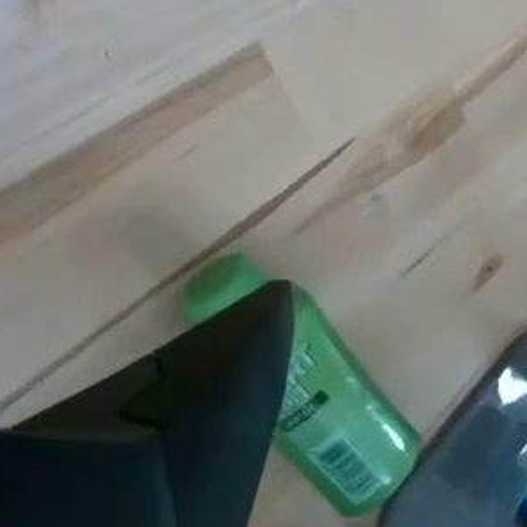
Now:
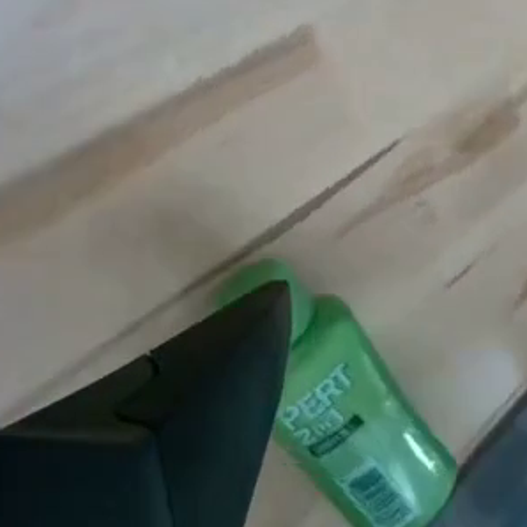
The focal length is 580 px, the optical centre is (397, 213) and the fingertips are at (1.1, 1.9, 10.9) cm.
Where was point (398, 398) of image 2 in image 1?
[360, 376]
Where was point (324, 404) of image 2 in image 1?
[290, 382]
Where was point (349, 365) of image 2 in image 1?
[312, 346]
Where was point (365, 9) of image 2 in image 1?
[310, 25]
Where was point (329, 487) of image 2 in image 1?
[298, 458]
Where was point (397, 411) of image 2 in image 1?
[359, 387]
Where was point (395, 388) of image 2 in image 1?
[356, 366]
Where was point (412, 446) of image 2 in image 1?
[376, 419]
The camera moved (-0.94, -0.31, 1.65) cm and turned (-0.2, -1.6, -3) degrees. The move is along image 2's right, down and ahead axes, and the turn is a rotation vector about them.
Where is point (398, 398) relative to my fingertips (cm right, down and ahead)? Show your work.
Match in image 1: (360, 376)
Lens distortion: small
Corrected for the turn = (360, 376) rotated by (0.2, 1.6, 3) degrees = (368, 372)
Disparity in x = 368 − 398 = -30 px
Pixels from centre = 368 − 397 = -29 px
Depth = (focal length × move right − pixels from centre × move ahead) / disparity = (580 × (-0.94) − (-29) × 1.65) / (-30) = (-545.2 − (-47.85)) / (-30) = -497.35 / (-30) = 16.6 cm
Right of the camera = (x − centre x) × depth / focal length = (398 − 397) × 16.6 / 580 = 0.0 cm
Down from the camera = (y − centre y) × depth / focal length = (398 − 213) × 16.6 / 580 = 5.3 cm
From the fingertips = (right, down, depth) − fingertips = (0.0, 5.3, 16.6) − (1.1, 1.9, 10.9) = (-1.1, 3.4, 5.7) cm
Would the fingertips close on that exact spot? no
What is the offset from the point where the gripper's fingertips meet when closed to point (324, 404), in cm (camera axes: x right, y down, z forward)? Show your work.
Match in image 1: (290, 382)
Lens distortion: small
Corrected for the turn = (290, 382) rotated by (0.2, 1.6, 3) degrees = (298, 374)
Disparity in y = 374 − 404 = -30 px
Pixels from centre = 374 − 213 = 161 px
Depth = (focal length × move down − pixels from centre × move ahead) / disparity = (580 × (-0.31) − 161 × 1.65) / (-30) = (-179.8 − 265.65) / (-30) = -445.45 / (-30) = 14.8 cm
Right of the camera = (x − centre x) × depth / focal length = (324 − 397) × 14.8 / 580 = -1.9 cm
Down from the camera = (y − centre y) × depth / focal length = (404 − 213) × 14.8 / 580 = 4.9 cm
From the fingertips = (right, down, depth) − fingertips = (-1.9, 4.9, 14.8) − (1.1, 1.9, 10.9) = (-3.0, 3.0, 3.9) cm
Would the fingertips close on that exact spot? no
